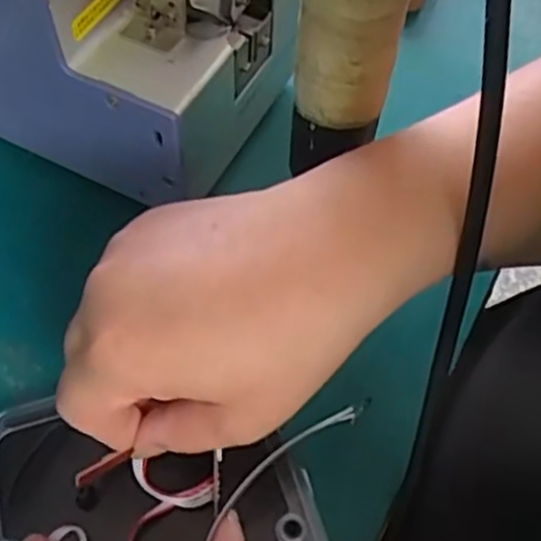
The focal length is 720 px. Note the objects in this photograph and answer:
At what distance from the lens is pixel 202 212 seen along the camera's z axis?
0.779 ft

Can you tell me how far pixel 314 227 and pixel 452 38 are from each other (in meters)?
0.268

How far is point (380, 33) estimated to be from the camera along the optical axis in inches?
9.61

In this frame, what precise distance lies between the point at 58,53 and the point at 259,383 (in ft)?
0.529

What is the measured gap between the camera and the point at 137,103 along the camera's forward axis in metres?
0.285

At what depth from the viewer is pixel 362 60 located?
251mm

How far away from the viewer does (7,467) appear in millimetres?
283

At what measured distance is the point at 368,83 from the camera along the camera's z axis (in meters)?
0.261

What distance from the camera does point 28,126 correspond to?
346 millimetres

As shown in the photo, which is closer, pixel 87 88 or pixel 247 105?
pixel 87 88

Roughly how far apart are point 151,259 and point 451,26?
298 mm

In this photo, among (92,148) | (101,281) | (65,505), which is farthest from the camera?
(92,148)

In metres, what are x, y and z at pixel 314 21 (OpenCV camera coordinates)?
(0.015, -0.087, 0.245)

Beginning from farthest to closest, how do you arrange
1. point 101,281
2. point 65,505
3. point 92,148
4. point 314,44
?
1. point 92,148
2. point 65,505
3. point 314,44
4. point 101,281

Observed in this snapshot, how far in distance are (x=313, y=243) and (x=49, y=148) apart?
0.627 feet

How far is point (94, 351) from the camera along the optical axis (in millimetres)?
220

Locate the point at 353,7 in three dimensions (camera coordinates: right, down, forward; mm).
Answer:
(28, -88, 235)

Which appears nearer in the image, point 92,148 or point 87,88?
point 87,88

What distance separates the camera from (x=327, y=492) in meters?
0.288

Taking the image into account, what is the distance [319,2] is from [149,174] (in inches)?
4.77

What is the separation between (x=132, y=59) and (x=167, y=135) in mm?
37

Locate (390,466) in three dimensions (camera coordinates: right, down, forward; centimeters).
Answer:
(4.7, 7.6, 29.6)

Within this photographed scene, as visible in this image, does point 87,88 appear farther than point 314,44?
Yes
